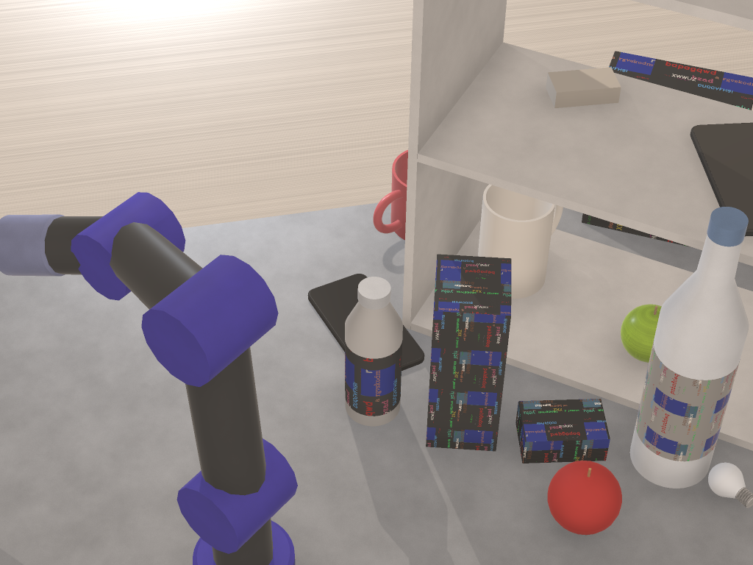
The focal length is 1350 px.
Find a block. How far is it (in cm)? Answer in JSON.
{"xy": [583, 87], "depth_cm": 130.7}
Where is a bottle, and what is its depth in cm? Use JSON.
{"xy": [373, 355], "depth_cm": 125.3}
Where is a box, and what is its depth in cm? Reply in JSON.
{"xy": [468, 351], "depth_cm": 120.8}
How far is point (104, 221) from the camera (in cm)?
116.0
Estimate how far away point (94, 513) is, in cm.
124.2
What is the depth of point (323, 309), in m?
1.428
